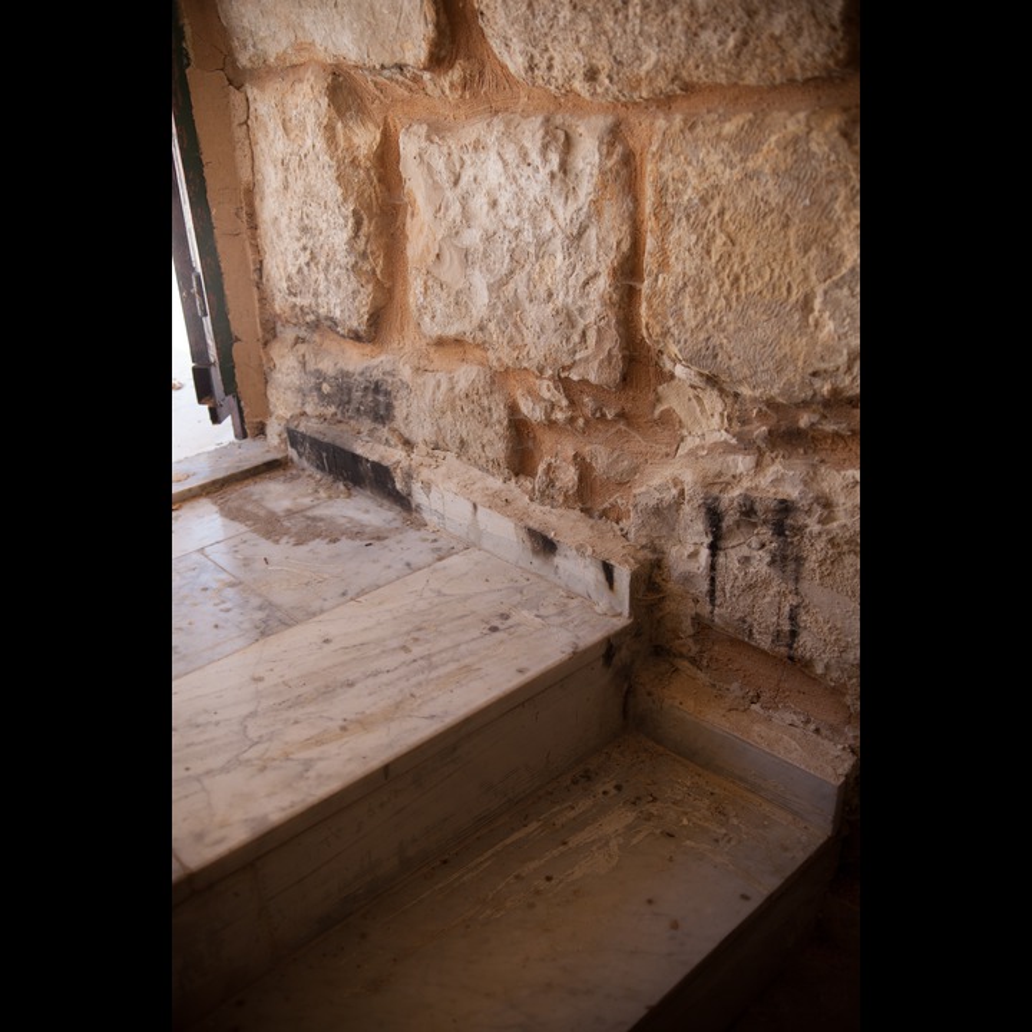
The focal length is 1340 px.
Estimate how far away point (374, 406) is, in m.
2.134
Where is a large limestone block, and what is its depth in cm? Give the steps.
Position in the image: (757, 251)
Opposite edges: (743, 116), (771, 397)
Span in pixels = √((771 - 743)² + (397 - 116)²) = 282 px
True span ≈ 32.0 cm
Distance = focal length × true span / span in pixels = 1340 × 32.0 / 282 = 152.1 cm
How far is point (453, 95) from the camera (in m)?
1.794
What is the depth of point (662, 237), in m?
1.605
